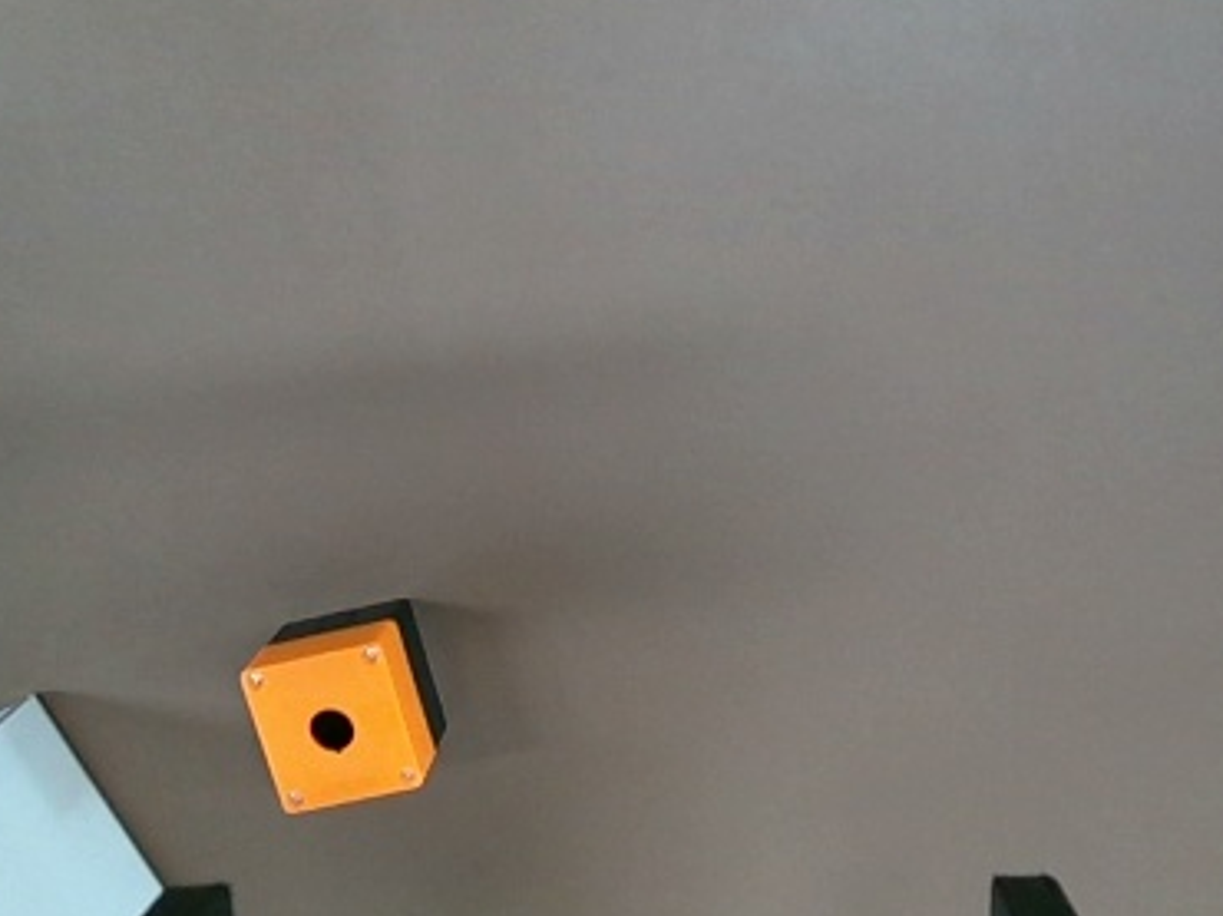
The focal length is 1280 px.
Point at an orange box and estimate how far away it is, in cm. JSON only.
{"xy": [342, 692], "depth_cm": 61.3}
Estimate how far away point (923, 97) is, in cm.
60.8
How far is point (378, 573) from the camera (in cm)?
66.6
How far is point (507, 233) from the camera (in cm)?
62.5
